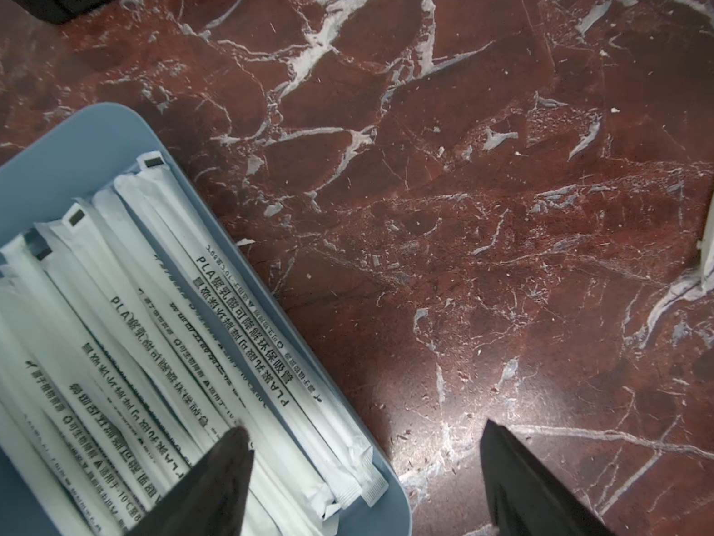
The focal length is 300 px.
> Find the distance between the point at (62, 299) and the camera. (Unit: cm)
18.8cm
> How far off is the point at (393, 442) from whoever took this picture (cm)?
18.5cm
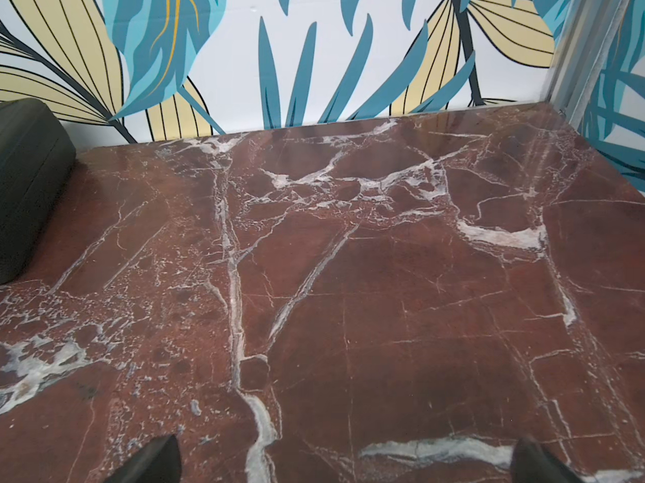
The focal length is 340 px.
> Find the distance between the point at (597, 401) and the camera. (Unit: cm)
17.2cm
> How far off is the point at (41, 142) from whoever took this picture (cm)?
35.3cm
